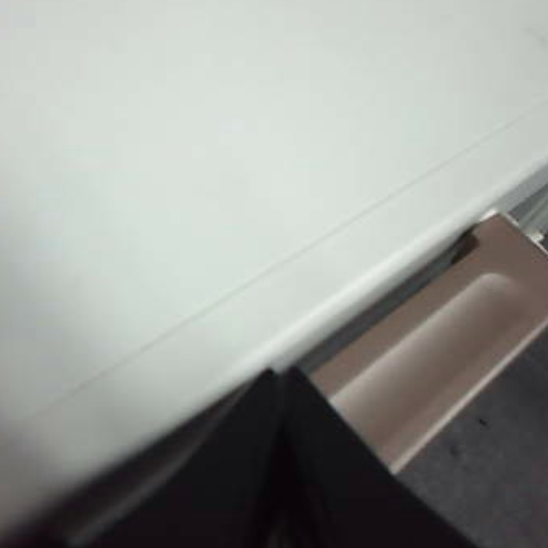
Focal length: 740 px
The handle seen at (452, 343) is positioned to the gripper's right.
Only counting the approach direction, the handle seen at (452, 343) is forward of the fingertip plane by 2.3 centimetres.
